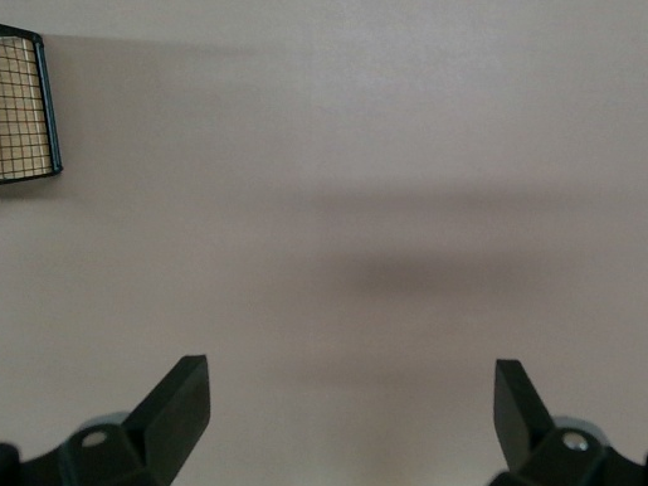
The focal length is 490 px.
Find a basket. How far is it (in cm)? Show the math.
Pixel: (14, 103)
Edges: (23, 29), (23, 180)
Size in pixels = 180 - 29 = 151 px
True size ~ 16.1 cm
Depth = focal length * true size / size in pixels = 490 * 16.1 / 151 = 52.2 cm
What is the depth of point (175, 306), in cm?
58.1
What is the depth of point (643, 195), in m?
0.54
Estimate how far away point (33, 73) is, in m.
0.53
